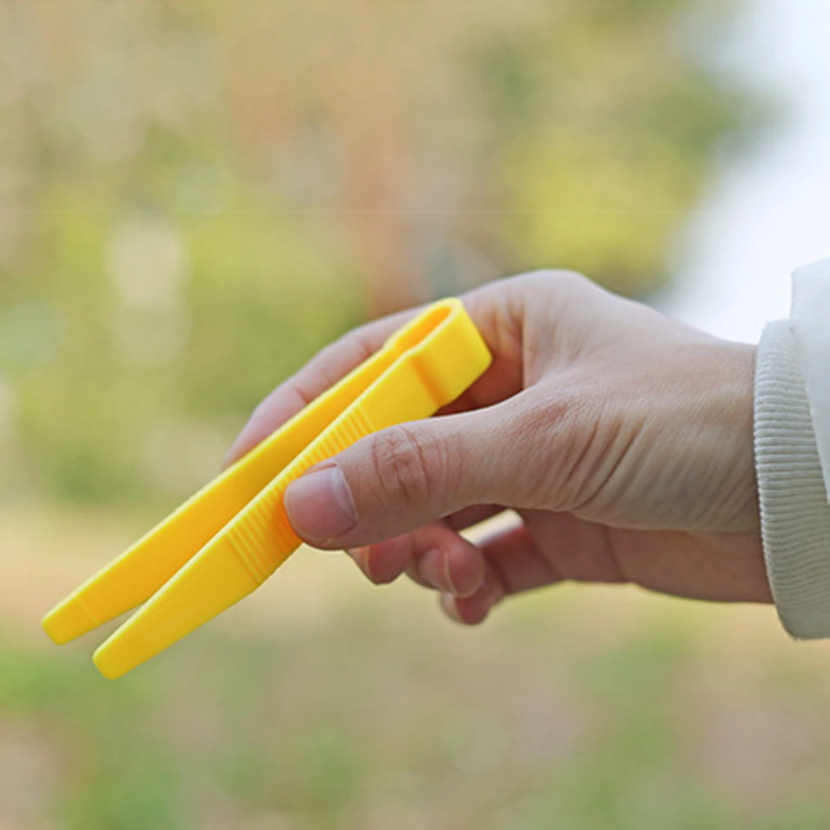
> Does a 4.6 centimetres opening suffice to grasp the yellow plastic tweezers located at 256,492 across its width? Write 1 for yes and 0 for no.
1
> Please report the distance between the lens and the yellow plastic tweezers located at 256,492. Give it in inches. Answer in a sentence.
The yellow plastic tweezers located at 256,492 sits 14.8 inches from the camera.
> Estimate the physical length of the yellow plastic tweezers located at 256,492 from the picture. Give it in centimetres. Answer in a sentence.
The actual length of the yellow plastic tweezers located at 256,492 is close to 12.6 centimetres.
